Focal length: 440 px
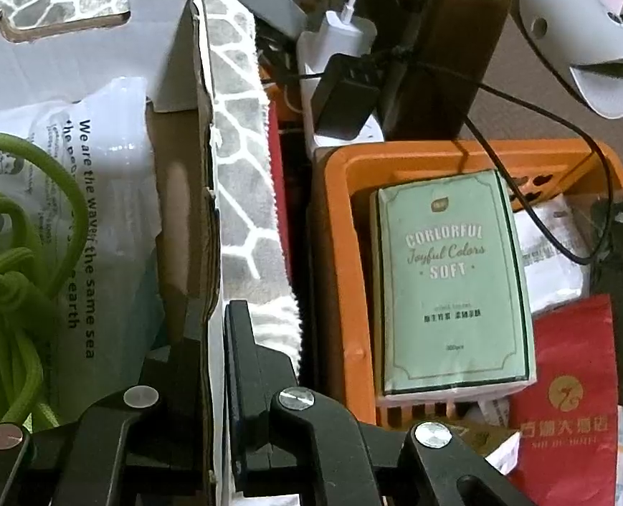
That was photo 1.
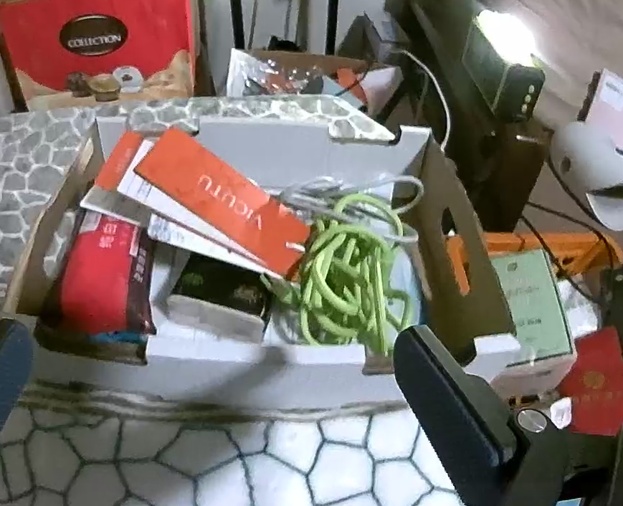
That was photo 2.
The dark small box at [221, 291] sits 22.8 cm from the camera.
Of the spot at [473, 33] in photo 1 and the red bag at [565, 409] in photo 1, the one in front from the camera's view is the red bag at [565, 409] in photo 1.
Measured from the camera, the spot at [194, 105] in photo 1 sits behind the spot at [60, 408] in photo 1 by 5.8 cm.
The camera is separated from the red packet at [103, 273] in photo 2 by 21.2 cm.
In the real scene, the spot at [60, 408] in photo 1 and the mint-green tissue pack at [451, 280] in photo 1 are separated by 19.4 cm, point to point.
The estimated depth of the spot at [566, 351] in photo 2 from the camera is 33.5 cm.
